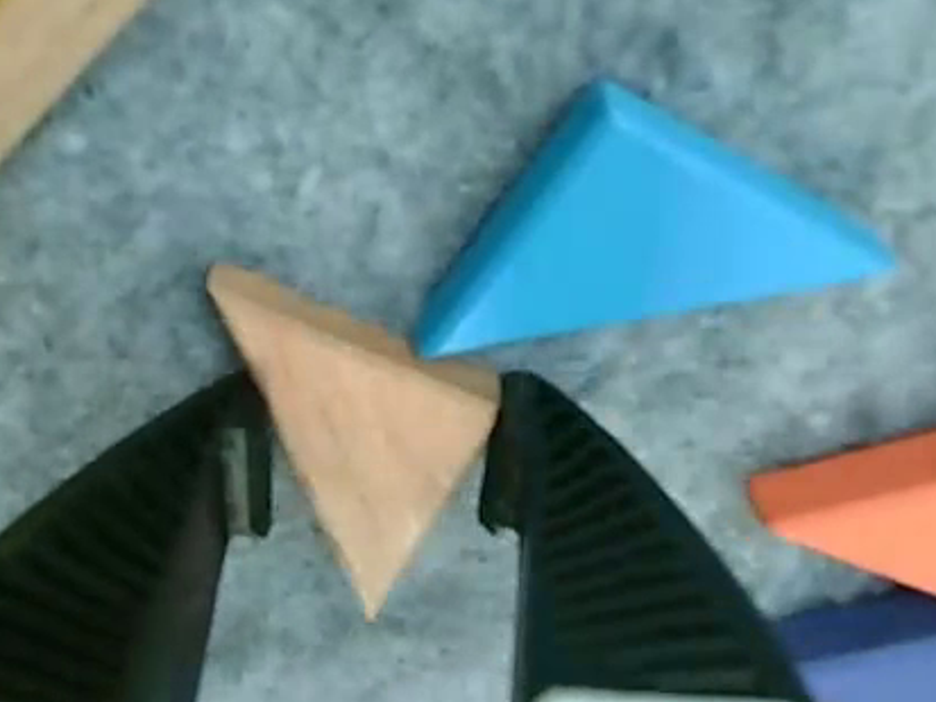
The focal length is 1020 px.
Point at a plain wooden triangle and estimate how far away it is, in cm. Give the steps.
Pixel: (384, 426)
Edge pixels: (286, 445), (457, 362)
Size in the image = sqrt((457 - 286)^2 + (445 - 362)^2) = 190 px
Real size: about 2.1 cm
Distance from the camera = focal length * real size / size in the image = 1020 * 2.1 / 190 = 11.3 cm
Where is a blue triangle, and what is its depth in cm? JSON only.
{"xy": [635, 220], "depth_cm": 9.6}
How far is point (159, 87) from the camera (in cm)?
10.2
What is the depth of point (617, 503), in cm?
9.6
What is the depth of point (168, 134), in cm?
10.5
